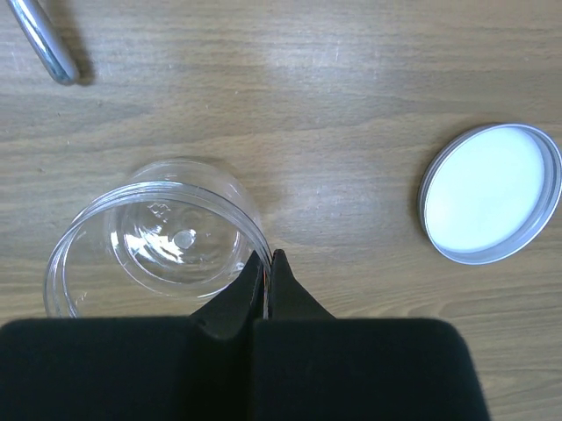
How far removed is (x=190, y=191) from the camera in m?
0.18

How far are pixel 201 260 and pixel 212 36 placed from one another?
4.52 inches

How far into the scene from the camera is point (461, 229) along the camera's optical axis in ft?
0.70

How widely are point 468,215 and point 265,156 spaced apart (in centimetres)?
13.0

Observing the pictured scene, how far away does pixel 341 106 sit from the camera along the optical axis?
0.588 feet

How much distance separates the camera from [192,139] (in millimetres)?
175

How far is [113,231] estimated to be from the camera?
184 millimetres

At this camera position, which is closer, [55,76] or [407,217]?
[55,76]

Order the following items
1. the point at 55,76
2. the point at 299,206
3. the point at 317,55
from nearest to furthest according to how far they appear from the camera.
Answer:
1. the point at 55,76
2. the point at 317,55
3. the point at 299,206

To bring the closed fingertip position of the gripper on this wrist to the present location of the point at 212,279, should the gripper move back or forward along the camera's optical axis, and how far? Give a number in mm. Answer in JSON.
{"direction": "forward", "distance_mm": 47}

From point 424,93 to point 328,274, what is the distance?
0.12 metres

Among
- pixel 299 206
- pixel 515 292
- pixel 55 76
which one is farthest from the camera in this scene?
pixel 515 292

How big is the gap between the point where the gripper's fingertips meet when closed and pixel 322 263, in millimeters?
70

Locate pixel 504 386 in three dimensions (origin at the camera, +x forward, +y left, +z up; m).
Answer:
(0.277, -0.180, -0.141)

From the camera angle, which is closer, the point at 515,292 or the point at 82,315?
the point at 82,315

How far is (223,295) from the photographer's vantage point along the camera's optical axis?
96mm

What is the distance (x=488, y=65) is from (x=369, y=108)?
6.8 cm

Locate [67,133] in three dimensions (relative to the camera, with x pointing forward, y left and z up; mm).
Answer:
(166, 105, 38)

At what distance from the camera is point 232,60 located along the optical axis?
165 mm

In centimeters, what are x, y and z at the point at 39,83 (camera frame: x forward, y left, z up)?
(15.7, 11.2, 5.9)

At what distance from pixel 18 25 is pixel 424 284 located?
258mm

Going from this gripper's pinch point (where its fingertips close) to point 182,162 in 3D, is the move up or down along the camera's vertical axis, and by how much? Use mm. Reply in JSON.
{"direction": "up", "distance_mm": 45}

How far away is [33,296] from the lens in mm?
194

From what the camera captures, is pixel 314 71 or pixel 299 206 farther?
pixel 299 206

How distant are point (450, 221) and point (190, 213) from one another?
0.505ft

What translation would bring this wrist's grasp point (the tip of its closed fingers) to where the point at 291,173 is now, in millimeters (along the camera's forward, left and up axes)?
(40, -11, 41)

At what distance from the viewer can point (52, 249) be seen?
18.5 centimetres
